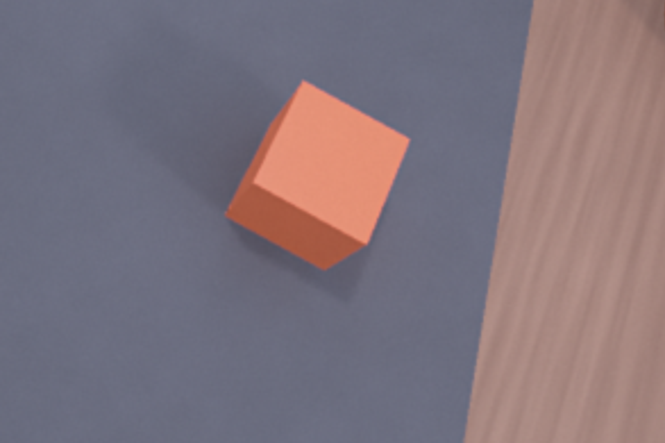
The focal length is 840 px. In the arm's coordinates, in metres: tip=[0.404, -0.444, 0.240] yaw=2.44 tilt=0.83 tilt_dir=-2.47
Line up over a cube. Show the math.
Cube: pixel (318, 178)
Spot straight below the gripper: (139, 401)
Offset right in the image: about 0.039 m
Offset up in the image: about 0.056 m
Image right, in the arm's axes = (cos(yaw), sin(yaw)) = (cos(2.44), sin(2.44)) = (-0.764, 0.645)
Image up, in the arm's axes = (-sin(yaw), cos(yaw)) = (-0.645, -0.764)
Move = offset right * image right + offset up * image up = 0.039 * (-0.764, 0.645) + 0.056 * (-0.645, -0.764) = (-0.066, -0.018) m
Target = tip + move = (0.404, -0.444) + (-0.066, -0.018) = (0.338, -0.462) m
Distance to move = sqrt((-0.066)^2 + (-0.018)^2) = 0.068 m
Lined up to begin with (within 0.02 m)? 0.068 >= 0.02, so no
